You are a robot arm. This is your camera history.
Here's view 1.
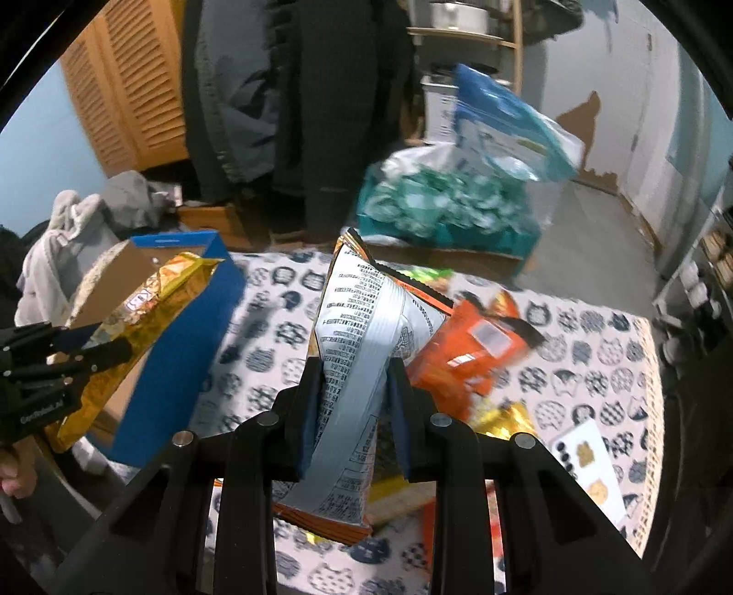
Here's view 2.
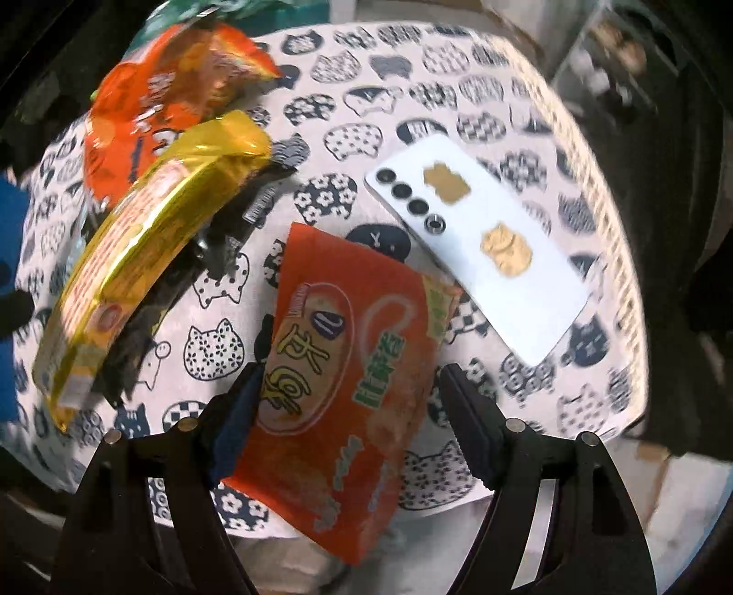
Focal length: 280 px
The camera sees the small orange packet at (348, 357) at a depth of 11.4 cm.
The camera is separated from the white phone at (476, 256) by 15.2 cm.
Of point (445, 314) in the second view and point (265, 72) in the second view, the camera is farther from point (265, 72) in the second view.
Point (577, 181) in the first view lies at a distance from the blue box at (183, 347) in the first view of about 188.1 cm.
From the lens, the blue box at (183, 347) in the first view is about 28.1 cm away.
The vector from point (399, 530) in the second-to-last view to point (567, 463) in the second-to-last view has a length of 20.0 cm.
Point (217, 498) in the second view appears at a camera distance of 10.7 cm.
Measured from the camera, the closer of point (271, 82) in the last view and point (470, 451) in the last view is point (470, 451) in the last view.
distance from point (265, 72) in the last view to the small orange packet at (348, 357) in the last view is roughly 21.8 cm
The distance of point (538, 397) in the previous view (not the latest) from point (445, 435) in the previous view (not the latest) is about 29.4 cm.
